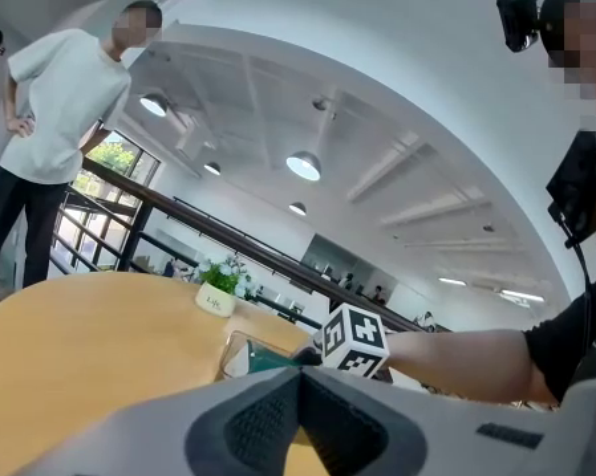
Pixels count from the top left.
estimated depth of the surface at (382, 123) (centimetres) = 240.3
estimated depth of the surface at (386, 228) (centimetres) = 519.7
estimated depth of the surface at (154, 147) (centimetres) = 367.2
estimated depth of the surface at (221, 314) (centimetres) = 49.0
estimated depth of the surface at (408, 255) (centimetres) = 542.8
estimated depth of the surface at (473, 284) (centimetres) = 413.2
